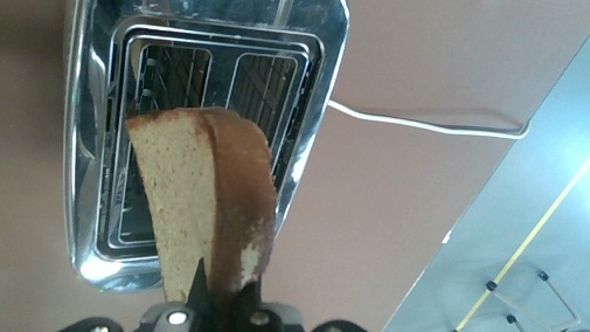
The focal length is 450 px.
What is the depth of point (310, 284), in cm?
72.6
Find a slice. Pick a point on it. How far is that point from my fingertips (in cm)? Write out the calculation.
Where the fingertips would meet: at (232, 285), depth ≈ 16.4 cm
Slice: at (201, 189), depth ≈ 14.4 cm
Forward = object depth - fingertip depth = 14.4 - 16.4 = -2.0 cm
Right of the fingertips ≈ -0.9 cm
Down from the fingertips ≈ -3.8 cm
Straight-line distance = √(forward² + right² + down²) = √((-2.0)² + (-0.9)² + (-3.8)²) = 4.4 cm
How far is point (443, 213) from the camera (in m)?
0.751
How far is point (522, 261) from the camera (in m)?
3.011
